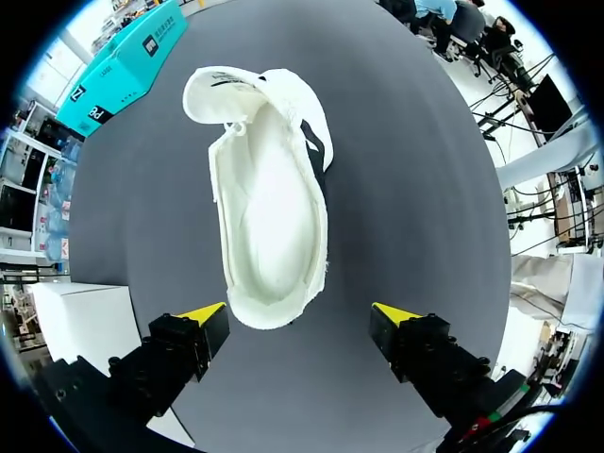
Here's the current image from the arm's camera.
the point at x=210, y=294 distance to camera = 0.218 m
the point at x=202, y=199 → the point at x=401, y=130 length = 0.292 m
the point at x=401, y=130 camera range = 0.237 m
